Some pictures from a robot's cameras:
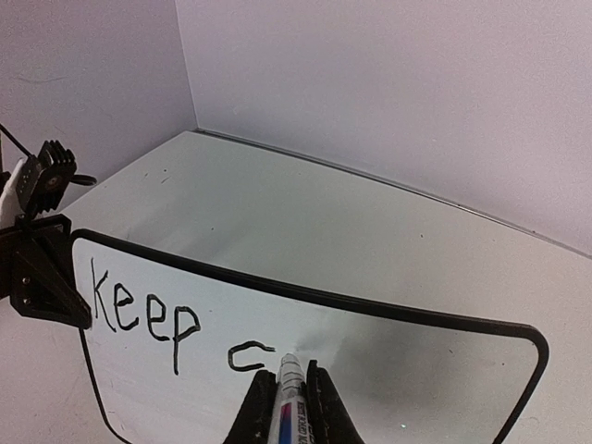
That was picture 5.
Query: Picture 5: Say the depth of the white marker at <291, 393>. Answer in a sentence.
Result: It's about 79 millimeters away.
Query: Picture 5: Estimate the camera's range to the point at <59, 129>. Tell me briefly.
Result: Depth: 519 millimeters.
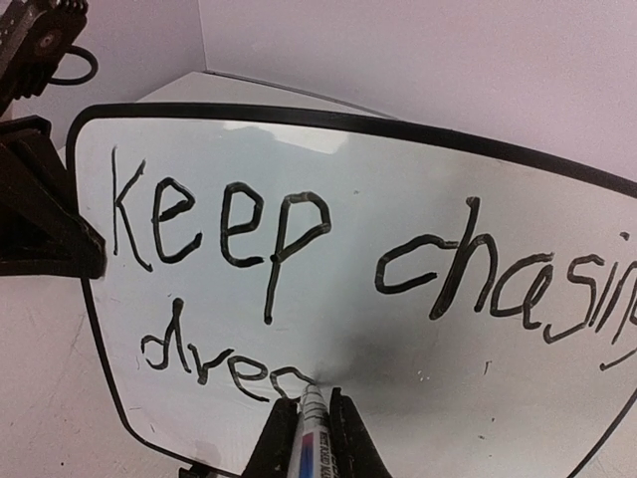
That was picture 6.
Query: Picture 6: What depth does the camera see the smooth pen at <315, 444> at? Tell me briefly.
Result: Looks like 68 millimeters.
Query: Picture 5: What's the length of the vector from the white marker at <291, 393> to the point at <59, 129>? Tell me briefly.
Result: ~689 millimeters
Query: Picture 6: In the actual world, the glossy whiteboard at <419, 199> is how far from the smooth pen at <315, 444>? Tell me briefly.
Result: 77 millimeters
